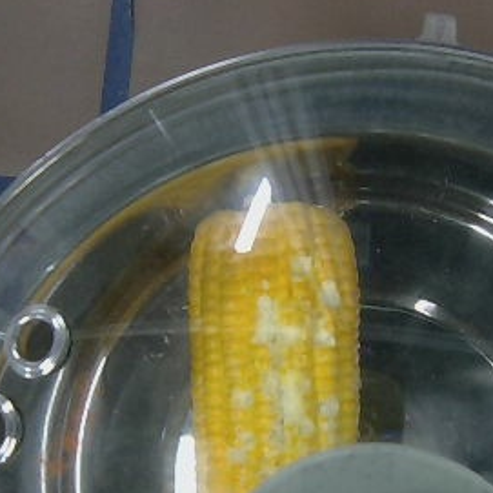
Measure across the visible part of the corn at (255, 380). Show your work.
True size: about 4.7 cm
Endpoints: (192, 383), (359, 376)
Apparent size = sqrt((359 - 192)^2 + (383 - 376)^2) = 167 px
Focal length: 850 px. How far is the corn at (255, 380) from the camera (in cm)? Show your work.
Depth = focal length * true size / apparent size = 850 * 4.7 / 167 = 23.9 cm
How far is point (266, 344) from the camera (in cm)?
22.9
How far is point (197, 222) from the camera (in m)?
0.223
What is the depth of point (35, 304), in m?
0.211
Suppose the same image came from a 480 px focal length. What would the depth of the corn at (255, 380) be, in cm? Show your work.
Depth = focal length * true size / apparent size = 480 * 4.7 / 167 = 13.5 cm
